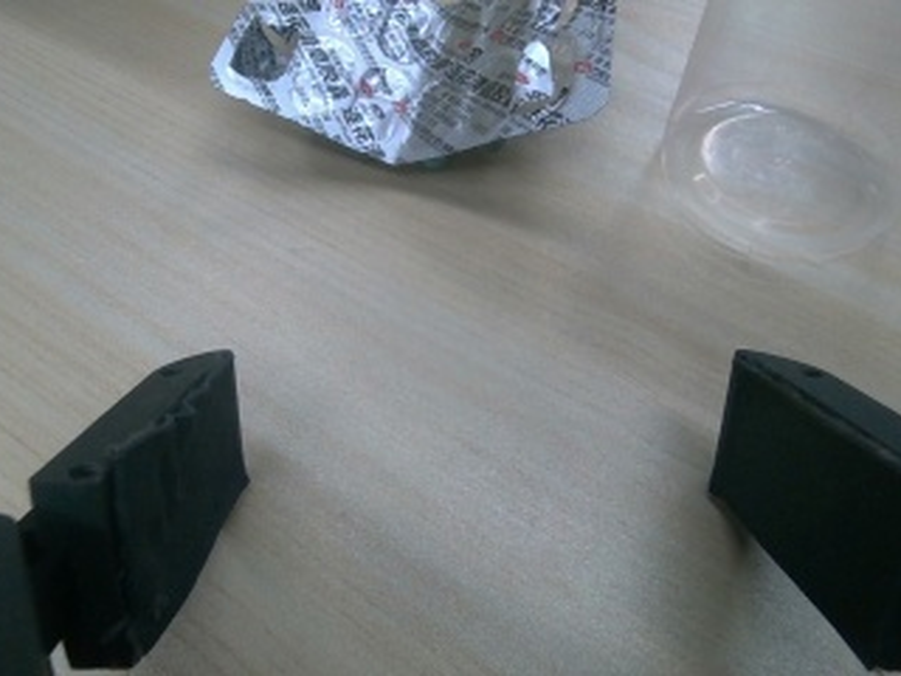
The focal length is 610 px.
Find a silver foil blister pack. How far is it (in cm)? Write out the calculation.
Position in the image: (420, 77)
Edge pixels: (218, 81), (609, 81)
Size in the image = 609 - 218 = 391 px
Real size: about 7.9 cm
Distance = focal length * real size / size in the image = 610 * 7.9 / 391 = 12.3 cm
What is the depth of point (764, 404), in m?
0.078
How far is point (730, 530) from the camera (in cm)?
10.0
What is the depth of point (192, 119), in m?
0.144
